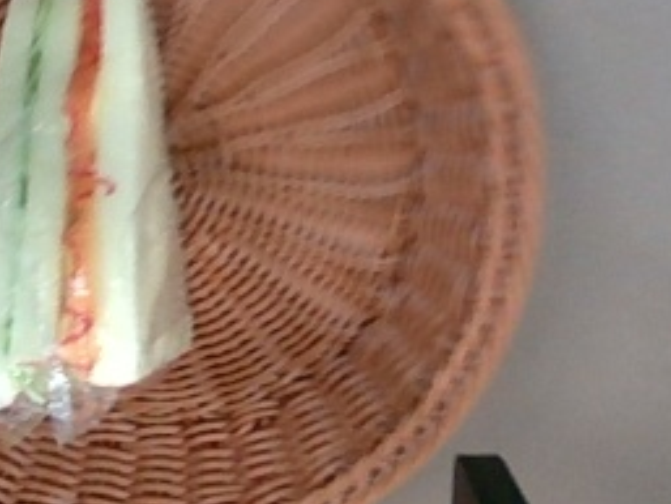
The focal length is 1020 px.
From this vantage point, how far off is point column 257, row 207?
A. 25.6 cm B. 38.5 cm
B
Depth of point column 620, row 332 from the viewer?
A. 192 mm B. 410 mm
B
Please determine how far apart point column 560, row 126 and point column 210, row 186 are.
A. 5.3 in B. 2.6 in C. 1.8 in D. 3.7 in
A
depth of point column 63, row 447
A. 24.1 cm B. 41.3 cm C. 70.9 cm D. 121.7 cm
B
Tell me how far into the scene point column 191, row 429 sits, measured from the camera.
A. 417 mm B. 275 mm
A
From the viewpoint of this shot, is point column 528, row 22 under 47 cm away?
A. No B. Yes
B
